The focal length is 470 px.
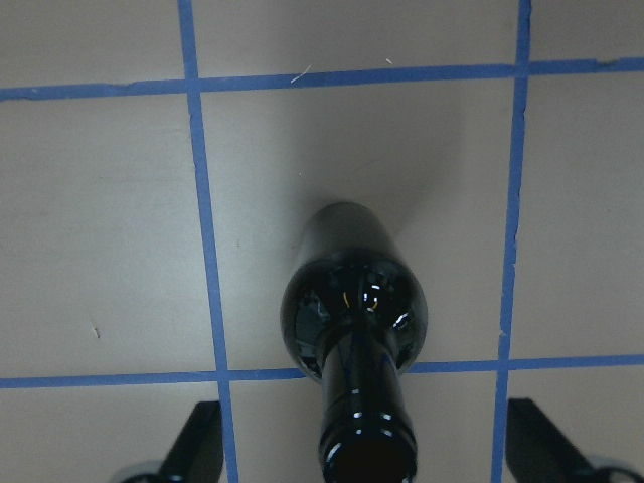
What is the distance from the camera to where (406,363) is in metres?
0.218

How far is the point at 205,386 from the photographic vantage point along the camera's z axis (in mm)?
405

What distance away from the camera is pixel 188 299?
385 mm

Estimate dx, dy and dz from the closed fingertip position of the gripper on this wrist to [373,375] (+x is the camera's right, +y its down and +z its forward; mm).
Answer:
(4, -14, -6)

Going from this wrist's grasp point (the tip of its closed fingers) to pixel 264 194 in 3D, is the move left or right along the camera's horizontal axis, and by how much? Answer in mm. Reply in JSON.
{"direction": "left", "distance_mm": 60}

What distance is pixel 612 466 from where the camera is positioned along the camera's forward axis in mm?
423

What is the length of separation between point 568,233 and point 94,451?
45.2cm

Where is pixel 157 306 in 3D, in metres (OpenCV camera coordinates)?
(-0.140, 0.055, 0.387)

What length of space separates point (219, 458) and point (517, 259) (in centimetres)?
30.1

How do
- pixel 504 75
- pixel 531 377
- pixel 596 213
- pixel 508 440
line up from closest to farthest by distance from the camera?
pixel 508 440 < pixel 504 75 < pixel 596 213 < pixel 531 377

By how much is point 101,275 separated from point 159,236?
0.060 meters

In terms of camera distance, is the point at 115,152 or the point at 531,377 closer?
the point at 115,152

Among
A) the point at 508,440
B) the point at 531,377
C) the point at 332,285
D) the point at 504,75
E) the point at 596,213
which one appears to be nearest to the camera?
the point at 508,440

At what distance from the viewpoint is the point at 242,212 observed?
0.366 m

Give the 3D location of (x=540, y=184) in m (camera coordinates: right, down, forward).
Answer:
(0.165, -0.043, 0.358)

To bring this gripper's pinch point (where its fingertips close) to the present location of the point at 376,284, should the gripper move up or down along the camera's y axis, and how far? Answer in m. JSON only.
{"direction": "up", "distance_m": 0.039}

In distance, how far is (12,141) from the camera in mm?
353

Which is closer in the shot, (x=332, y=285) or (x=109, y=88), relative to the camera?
(x=332, y=285)

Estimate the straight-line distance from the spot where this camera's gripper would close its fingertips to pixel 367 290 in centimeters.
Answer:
5.9

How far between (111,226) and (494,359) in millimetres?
335

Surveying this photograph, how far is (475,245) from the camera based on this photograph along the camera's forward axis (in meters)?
0.371

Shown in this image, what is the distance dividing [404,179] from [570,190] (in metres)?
0.129

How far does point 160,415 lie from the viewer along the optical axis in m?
0.413

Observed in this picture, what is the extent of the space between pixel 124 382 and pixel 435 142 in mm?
330

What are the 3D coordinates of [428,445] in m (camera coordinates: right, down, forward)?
(0.091, 0.184, 0.419)

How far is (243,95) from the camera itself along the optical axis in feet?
1.127

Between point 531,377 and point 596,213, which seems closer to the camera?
point 596,213
